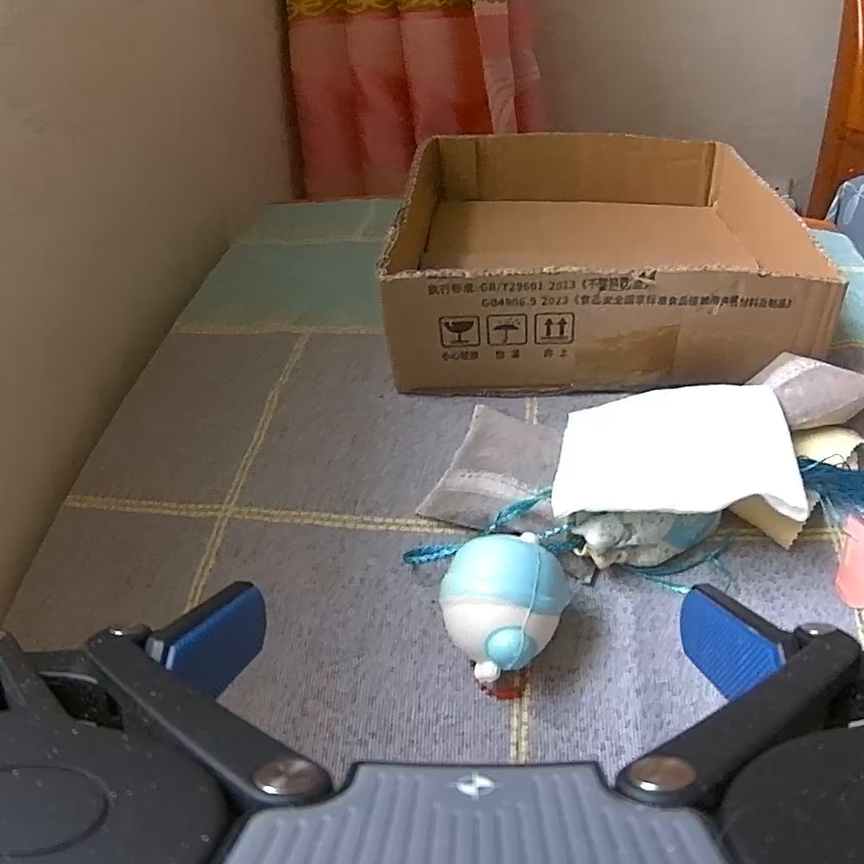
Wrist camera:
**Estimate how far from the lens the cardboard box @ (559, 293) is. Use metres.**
~0.309 m

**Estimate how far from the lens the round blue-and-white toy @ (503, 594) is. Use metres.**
~0.218 m

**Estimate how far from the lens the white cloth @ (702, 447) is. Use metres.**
~0.258 m

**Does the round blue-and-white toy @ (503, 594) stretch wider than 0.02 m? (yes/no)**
yes

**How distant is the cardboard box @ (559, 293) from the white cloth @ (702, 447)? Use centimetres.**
~10.6 cm

